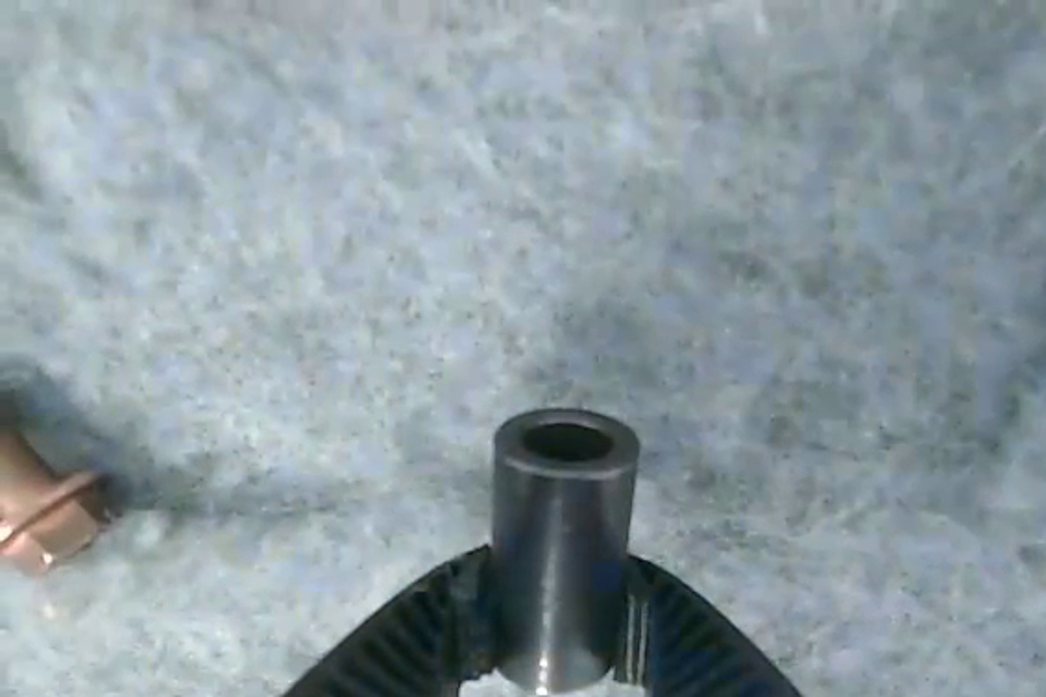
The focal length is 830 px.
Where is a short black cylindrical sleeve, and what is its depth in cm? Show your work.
Pixel: (564, 535)
Endpoints: (554, 693), (568, 408)
Size in pixels = sqrt((568 - 554)^2 + (693 - 408)^2) = 285 px
Actual size: about 4.0 cm
Depth = focal length * actual size / size in pixels = 830 * 4.0 / 285 = 11.6 cm
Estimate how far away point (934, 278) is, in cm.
12.7
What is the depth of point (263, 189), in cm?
12.6
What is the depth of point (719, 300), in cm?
13.0
